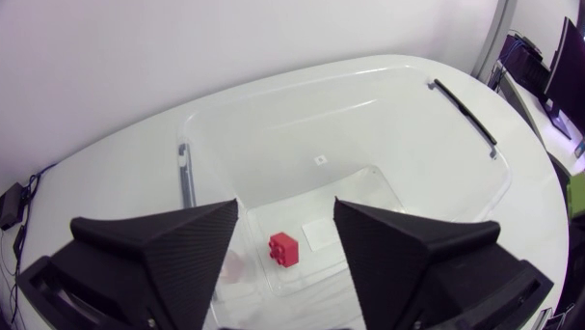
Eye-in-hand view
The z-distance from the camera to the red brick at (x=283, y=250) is 0.242 m.
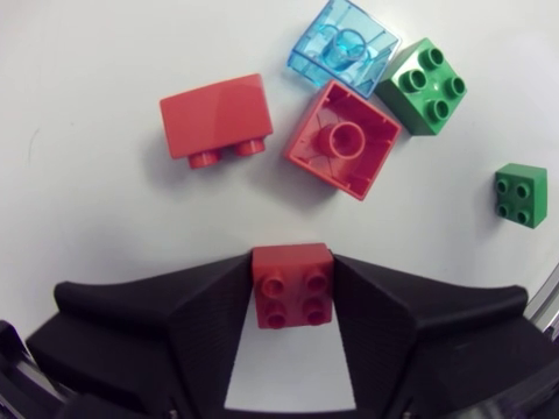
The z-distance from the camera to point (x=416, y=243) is 0.124 m.
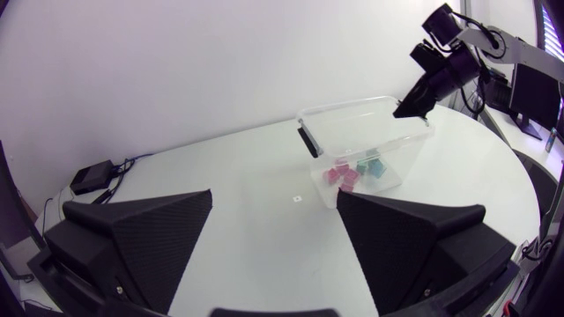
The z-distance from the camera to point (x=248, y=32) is 0.568 m.
